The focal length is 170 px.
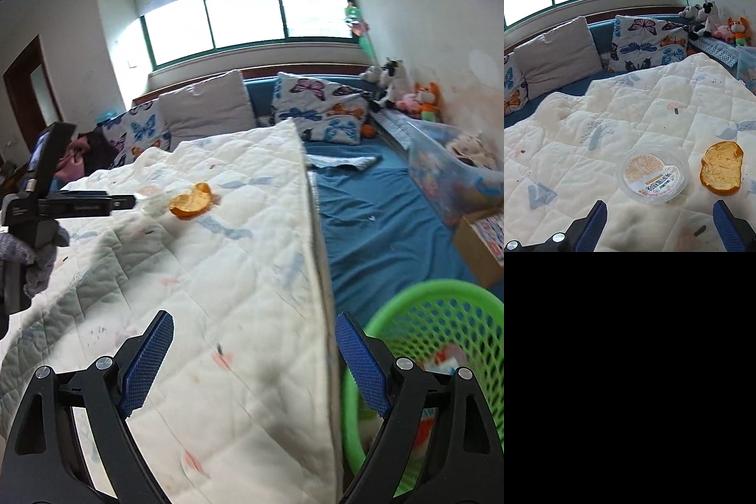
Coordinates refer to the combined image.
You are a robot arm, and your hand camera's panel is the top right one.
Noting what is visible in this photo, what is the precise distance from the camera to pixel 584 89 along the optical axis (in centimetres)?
112.3

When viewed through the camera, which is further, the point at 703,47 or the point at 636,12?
the point at 636,12

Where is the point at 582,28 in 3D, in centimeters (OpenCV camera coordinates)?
(-37.2, -73.1, 110.8)

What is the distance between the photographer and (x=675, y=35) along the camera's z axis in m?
1.210

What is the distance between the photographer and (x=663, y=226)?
144 mm

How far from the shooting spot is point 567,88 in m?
1.200

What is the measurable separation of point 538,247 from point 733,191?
174 millimetres

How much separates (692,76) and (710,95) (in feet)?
0.227

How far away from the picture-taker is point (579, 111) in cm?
30.6

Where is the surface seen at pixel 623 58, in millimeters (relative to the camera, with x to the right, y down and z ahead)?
(-62, -498, 1218)

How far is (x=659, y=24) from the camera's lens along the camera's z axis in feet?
3.902

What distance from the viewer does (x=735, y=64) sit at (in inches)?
35.36

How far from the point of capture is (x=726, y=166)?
0.170m

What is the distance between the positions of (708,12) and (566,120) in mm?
1395

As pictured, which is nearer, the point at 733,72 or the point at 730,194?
the point at 730,194

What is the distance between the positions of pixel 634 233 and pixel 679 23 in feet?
5.140

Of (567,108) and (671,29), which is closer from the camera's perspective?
(567,108)
